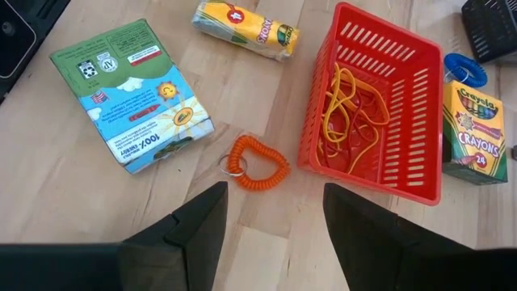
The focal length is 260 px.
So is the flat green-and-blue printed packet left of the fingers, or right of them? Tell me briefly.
That's left.
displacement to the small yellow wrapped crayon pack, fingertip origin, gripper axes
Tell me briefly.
That's 1.9 centimeters left, 7.2 centimeters up and 15.9 centimeters forward.
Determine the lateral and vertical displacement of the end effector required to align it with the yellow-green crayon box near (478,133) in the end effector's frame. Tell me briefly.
Shift 22.4 centimeters right and 2.7 centimeters down.
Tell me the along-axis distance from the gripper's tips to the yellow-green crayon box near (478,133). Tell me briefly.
Around 16.6 centimeters to go.
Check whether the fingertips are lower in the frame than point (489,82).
Yes.
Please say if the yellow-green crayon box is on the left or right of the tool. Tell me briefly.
Right, as far as I can tell.
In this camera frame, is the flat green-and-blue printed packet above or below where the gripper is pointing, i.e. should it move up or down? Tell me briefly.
Looks like up.
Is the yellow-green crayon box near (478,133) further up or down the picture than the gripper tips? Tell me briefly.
In the picture, the yellow-green crayon box near (478,133) appears further up.
